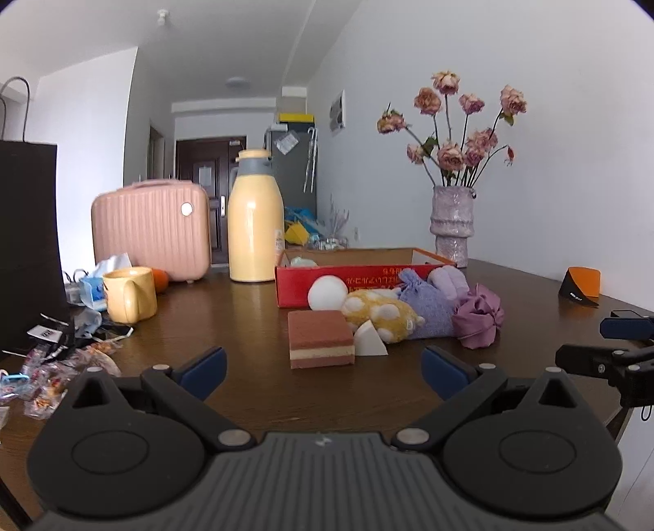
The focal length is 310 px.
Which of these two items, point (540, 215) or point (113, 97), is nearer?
point (540, 215)

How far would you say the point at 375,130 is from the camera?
1772 mm

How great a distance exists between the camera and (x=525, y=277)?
720 millimetres

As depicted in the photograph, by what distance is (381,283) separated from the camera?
1.706 ft

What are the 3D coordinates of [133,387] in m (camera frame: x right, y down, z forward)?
(-0.062, 0.037, 0.079)

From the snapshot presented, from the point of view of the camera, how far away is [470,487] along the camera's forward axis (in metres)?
0.04

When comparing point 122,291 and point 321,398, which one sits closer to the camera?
point 321,398

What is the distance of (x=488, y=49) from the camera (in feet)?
2.48

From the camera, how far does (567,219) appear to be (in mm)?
626

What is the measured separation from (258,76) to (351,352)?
4053 millimetres

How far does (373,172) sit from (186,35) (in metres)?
2.33

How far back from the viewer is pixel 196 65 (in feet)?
8.95

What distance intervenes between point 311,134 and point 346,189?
1.17 m

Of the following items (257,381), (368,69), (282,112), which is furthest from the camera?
(282,112)

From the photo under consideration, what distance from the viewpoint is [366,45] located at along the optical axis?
5.592 feet

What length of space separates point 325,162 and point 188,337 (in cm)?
278.3

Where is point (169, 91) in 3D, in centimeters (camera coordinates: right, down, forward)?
(-218.9, -253.5, 330.6)

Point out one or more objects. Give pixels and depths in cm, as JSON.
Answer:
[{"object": "ribbed pink case", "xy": [151, 229], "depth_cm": 61.8}, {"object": "dark wood bench", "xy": [245, 311], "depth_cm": 50.0}, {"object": "white foam wedge", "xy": [370, 341], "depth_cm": 34.2}, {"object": "glossy yellow mug", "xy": [129, 294], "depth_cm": 39.4}, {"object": "white ball", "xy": [327, 292], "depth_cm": 46.1}, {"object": "layered brown-and-cream sponge block", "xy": [321, 340], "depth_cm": 31.6}]
